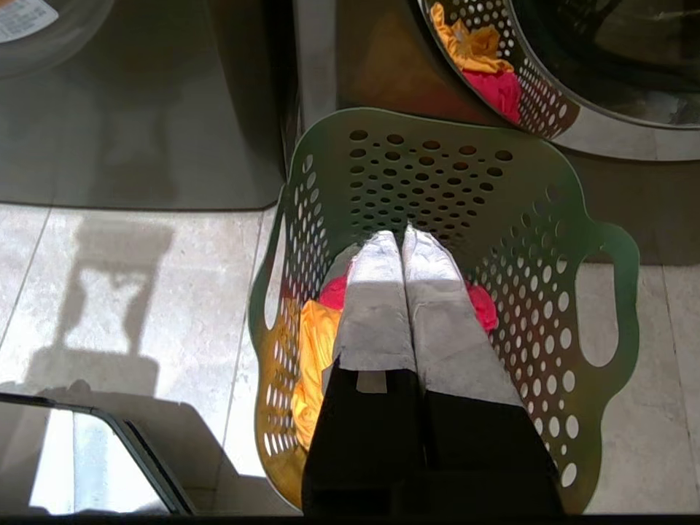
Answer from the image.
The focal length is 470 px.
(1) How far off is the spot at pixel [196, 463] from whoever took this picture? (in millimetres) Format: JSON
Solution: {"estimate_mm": 637}
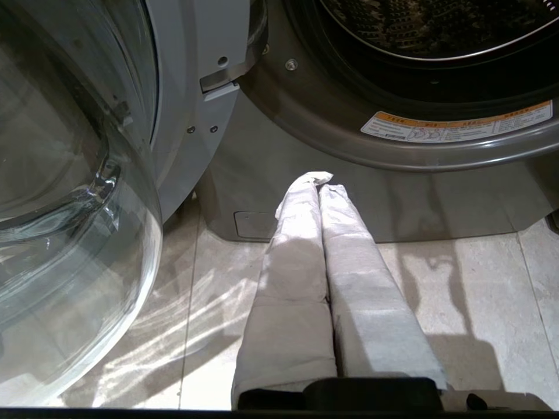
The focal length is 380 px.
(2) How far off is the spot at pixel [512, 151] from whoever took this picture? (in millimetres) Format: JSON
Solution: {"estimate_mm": 508}
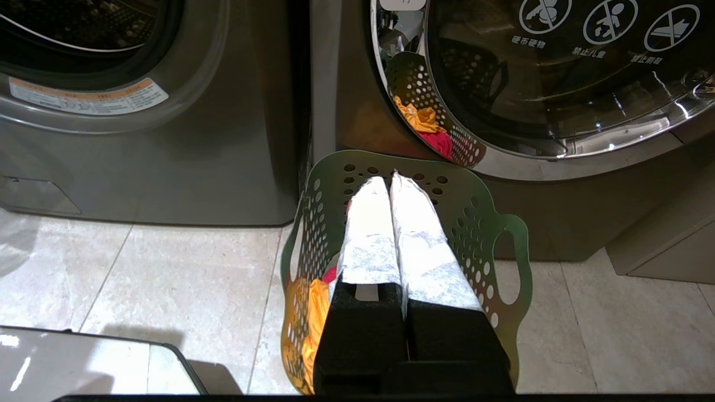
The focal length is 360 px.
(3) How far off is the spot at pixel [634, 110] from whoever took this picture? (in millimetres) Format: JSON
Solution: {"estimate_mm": 498}
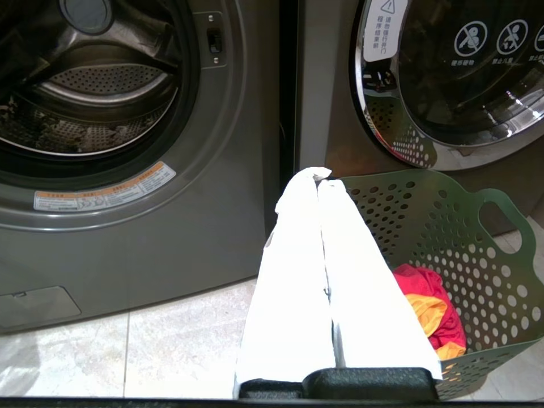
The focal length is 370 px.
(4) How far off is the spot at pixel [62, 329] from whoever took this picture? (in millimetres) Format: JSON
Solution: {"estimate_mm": 839}
